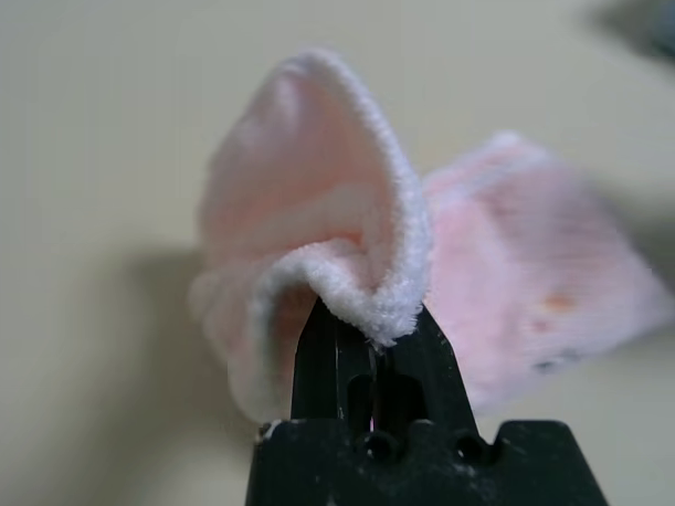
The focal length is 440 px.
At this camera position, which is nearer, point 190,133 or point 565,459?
point 565,459

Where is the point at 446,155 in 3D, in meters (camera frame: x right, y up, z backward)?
(0.067, 0.060, -0.268)

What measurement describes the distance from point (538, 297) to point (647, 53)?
0.266 meters

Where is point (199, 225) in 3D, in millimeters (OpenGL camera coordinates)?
(-69, 13, -218)

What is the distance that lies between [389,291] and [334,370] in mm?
21

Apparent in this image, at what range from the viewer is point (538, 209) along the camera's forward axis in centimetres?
23.7

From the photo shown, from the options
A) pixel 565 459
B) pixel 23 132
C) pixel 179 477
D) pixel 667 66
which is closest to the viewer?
pixel 565 459

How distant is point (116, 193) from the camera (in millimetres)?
230

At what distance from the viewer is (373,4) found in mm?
333

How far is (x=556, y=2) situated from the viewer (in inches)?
14.35

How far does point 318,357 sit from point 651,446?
0.637 feet

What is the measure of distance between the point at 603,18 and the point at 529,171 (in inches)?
8.68

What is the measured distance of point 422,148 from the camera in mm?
270

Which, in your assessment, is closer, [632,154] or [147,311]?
[147,311]

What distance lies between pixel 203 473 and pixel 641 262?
24.7 centimetres

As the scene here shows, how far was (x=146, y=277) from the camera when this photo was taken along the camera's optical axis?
210 mm

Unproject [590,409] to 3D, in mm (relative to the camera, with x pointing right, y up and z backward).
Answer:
(118, -73, -204)

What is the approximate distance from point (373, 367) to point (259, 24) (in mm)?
291

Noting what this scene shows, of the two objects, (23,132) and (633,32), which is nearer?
(23,132)

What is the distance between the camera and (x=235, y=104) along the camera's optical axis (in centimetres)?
27.0

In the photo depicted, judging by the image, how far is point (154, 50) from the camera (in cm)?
28.4

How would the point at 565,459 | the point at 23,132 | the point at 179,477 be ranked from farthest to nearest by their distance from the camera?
the point at 23,132
the point at 179,477
the point at 565,459

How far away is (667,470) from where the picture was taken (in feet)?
0.639
